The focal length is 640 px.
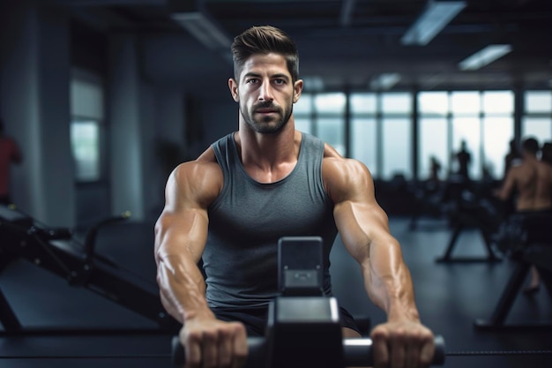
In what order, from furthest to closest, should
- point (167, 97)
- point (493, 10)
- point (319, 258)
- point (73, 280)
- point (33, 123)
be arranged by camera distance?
point (167, 97) > point (493, 10) > point (33, 123) > point (73, 280) > point (319, 258)

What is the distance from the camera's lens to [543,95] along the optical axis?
12.4 metres

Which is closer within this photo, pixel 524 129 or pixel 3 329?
pixel 3 329

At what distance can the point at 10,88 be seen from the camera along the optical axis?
5.93m

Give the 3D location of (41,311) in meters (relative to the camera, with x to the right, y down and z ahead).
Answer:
(-1.33, 0.72, 3.63)

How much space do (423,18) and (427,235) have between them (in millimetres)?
2630

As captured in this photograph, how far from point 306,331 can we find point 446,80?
36.6 ft

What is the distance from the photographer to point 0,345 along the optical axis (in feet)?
9.71

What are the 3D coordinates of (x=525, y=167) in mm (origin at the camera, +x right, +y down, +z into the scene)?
(1631, -109, 4160)

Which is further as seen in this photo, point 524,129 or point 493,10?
point 524,129

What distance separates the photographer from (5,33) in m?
5.94

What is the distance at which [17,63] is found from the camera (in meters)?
5.90

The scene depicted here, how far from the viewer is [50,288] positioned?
4.27 meters

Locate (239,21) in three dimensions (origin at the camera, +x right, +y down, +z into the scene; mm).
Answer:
(-451, -2001, 7863)

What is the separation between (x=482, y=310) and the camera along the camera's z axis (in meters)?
3.64

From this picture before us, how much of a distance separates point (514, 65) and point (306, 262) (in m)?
8.41

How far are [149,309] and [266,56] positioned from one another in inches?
73.5

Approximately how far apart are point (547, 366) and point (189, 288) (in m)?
2.00

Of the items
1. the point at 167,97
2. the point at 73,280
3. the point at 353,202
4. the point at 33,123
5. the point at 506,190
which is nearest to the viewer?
the point at 353,202

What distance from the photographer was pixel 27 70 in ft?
19.4

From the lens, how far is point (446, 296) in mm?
4004

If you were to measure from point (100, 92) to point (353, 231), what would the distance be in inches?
296
